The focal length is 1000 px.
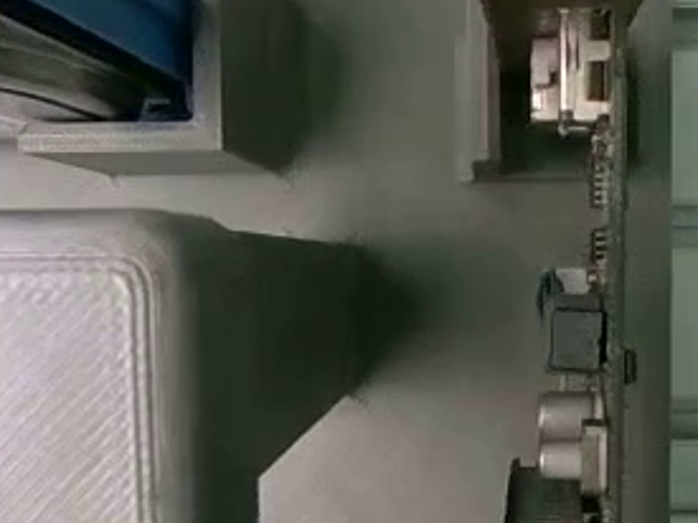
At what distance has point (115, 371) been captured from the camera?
63mm

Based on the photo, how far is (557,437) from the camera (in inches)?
5.39

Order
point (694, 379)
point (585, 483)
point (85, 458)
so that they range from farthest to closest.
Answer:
point (694, 379) → point (585, 483) → point (85, 458)

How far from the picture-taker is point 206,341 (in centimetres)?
6.7

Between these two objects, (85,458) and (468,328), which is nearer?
(85,458)

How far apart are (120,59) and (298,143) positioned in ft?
0.194

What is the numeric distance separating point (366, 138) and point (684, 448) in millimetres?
91

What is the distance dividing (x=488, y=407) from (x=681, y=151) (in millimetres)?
65

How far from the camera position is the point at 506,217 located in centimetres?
19.9

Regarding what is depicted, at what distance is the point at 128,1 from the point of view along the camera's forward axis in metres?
0.146

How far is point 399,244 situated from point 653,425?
0.063 m

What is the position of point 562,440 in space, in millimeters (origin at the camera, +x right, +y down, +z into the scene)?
(30, 25, 137)

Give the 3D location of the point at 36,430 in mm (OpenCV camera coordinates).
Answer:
(-19, 10, 63)

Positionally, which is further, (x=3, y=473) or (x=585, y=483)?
(x=585, y=483)

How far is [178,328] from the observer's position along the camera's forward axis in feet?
0.210

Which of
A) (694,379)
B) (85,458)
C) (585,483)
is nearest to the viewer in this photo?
(85,458)

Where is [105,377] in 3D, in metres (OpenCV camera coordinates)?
(-0.014, 0.007, 0.063)

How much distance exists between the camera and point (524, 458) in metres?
0.199

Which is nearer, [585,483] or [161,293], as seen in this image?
[161,293]

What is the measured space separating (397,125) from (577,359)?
0.261 feet

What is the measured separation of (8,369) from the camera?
0.063 meters

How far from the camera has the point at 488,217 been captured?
0.653 feet
